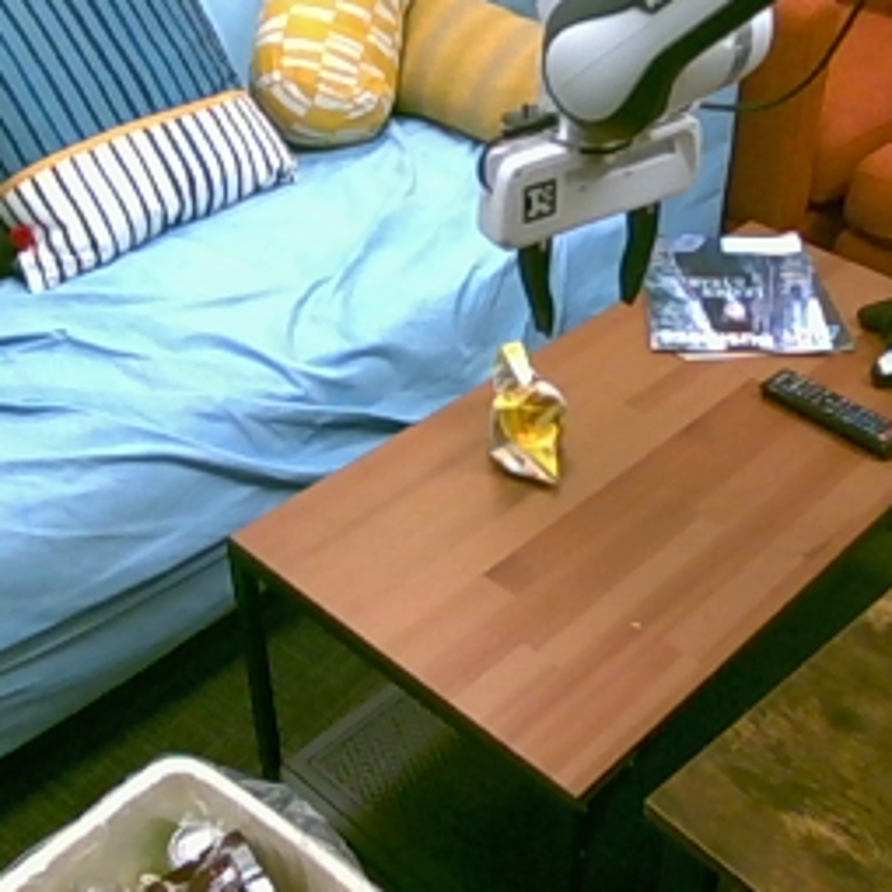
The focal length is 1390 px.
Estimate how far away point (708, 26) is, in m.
0.834
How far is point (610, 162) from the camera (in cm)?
109.0
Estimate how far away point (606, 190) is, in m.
1.098
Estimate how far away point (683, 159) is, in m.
1.131
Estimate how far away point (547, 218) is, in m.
1.076
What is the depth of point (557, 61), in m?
0.900
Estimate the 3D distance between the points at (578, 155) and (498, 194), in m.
0.072
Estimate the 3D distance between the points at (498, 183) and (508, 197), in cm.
1.3
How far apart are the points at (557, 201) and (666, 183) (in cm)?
11.0
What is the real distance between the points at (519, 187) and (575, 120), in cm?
13.7
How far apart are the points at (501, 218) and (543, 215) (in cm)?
3.9
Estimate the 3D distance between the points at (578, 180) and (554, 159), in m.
0.035
